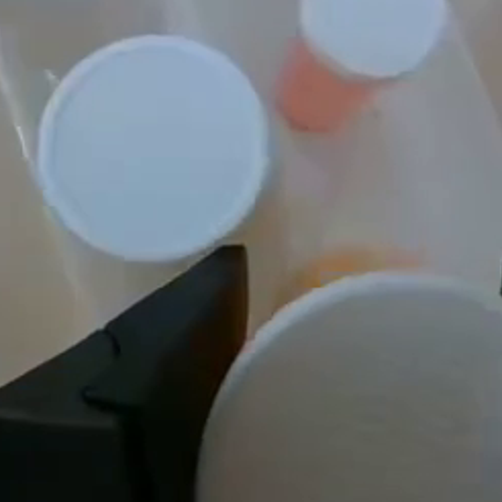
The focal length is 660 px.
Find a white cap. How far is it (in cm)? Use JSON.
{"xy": [154, 135], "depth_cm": 10.2}
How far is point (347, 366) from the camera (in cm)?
6.7
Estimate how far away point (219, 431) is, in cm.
6.6
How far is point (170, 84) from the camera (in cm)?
10.3
